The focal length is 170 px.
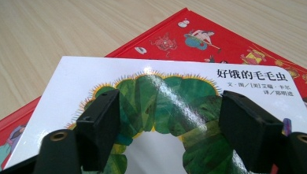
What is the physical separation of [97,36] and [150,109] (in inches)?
4.94

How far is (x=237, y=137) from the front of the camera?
7.5 cm

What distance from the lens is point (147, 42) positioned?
169mm

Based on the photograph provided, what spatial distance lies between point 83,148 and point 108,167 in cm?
4.0

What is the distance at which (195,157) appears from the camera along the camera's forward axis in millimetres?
94

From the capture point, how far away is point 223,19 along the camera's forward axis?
204 millimetres

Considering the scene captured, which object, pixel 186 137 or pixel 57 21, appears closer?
pixel 186 137

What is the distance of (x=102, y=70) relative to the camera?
13.0cm

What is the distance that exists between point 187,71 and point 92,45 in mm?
113

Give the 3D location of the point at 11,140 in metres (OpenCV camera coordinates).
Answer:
(-0.098, 0.037, 0.117)

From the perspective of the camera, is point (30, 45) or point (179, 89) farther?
point (30, 45)

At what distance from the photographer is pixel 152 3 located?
0.752ft

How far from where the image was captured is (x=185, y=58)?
15.5 cm

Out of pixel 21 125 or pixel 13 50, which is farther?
pixel 13 50

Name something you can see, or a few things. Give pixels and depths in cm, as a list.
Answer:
- white book (168,101): 11.4 cm
- red book (231,38): 16.9 cm

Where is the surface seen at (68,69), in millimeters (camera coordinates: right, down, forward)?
(-66, -13, 131)

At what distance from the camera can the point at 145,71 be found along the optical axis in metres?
0.128

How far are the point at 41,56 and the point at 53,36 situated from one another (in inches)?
1.35
